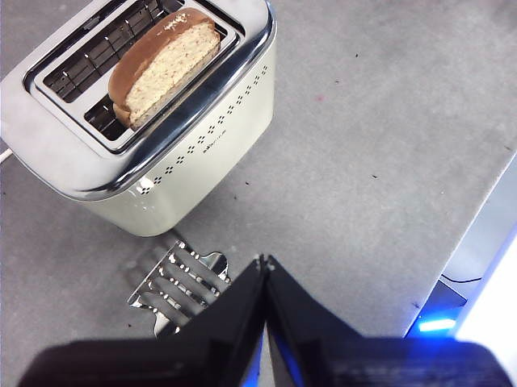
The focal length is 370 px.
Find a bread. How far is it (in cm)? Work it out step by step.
Location: (180, 44)
Edges: (113, 108), (208, 16)
Apparent size = √((208 - 113)² + (108 - 16)²) = 132 px
Actual size ≈ 10.0 cm
Depth = focal length · actual size / apparent size = 370 · 10.0 / 132 = 28.0 cm
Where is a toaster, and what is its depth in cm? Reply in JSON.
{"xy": [142, 176], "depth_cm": 30.0}
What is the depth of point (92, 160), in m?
0.293
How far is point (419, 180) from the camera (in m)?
0.473
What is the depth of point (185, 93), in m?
0.308
